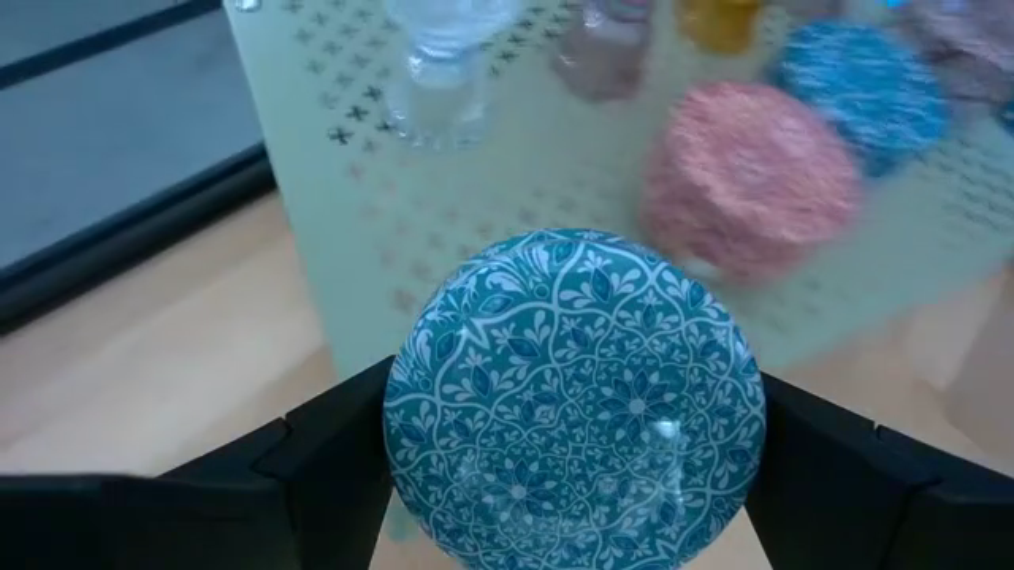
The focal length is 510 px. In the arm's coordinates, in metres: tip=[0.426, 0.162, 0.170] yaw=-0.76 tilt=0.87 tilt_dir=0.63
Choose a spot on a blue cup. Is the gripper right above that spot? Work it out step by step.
Blue cup: pixel (574, 401)
Spot straight below the gripper: (559, 379)
Gap right in the picture ≈ -0.006 m, ignoring height (the point only appears right of the landing spot because of the viewpoint)
Gap up in the picture ≈ -0.014 m
Picture right, in the arm's axes = (cos(yaw), sin(yaw)) = (cos(-0.76), sin(-0.76)) = (0.725, -0.689)
Picture up, in the arm's axes = (-sin(yaw), cos(yaw)) = (0.689, 0.725)
Move = gap right × picture right + gap up × picture up = -0.006 × (0.725, -0.689) + (-0.014) × (0.689, 0.725) = (-0.014, -0.006) m
New position = tip + move = (0.426, 0.162) + (-0.014, -0.006) = (0.412, 0.156) m
Distance to move = √((-0.014)² + (-0.006)²) = 0.015 m
Lined up (within 0.02 m)? 0.015 < 0.02, so yes
